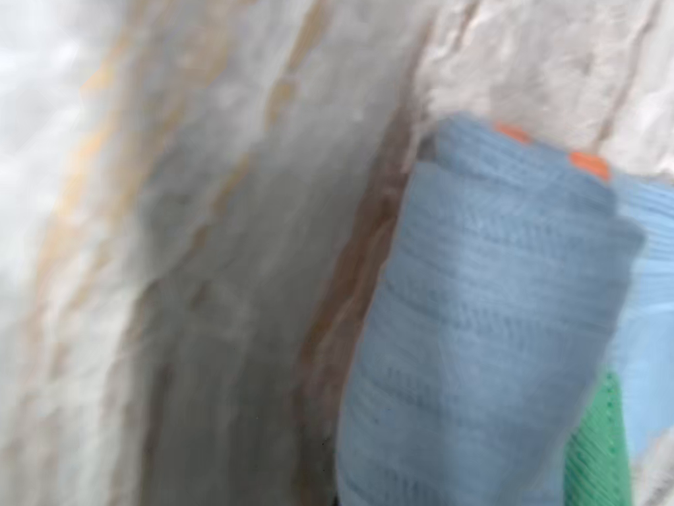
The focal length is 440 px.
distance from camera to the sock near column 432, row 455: 60 mm
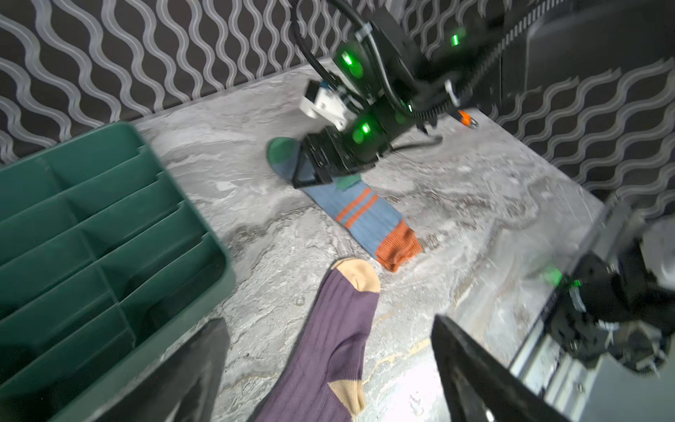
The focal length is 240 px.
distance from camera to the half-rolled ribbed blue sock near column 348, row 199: 438 mm
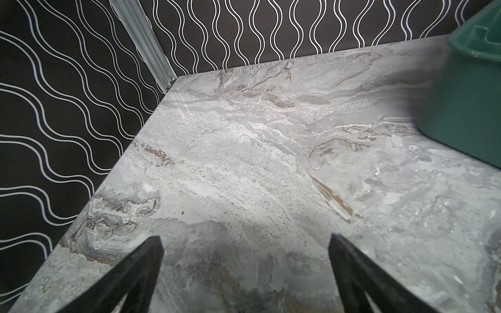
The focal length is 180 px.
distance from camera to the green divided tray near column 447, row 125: 158 mm
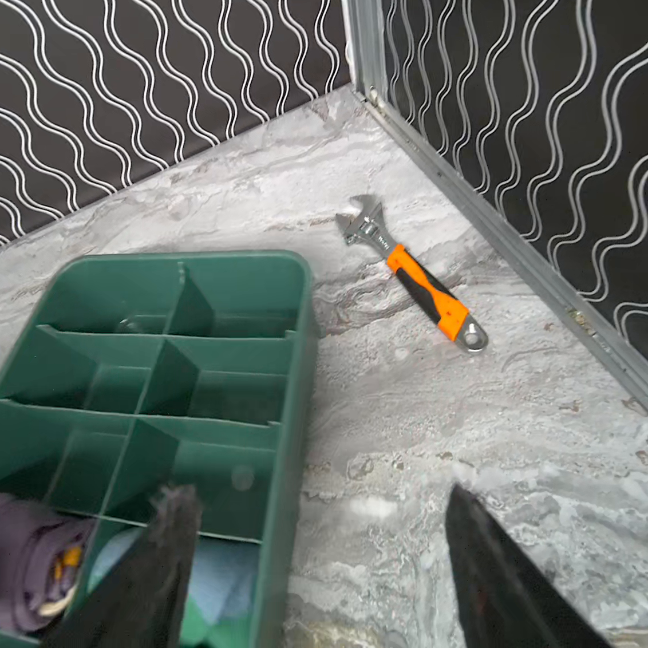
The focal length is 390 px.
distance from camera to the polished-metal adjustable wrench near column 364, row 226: 387 mm
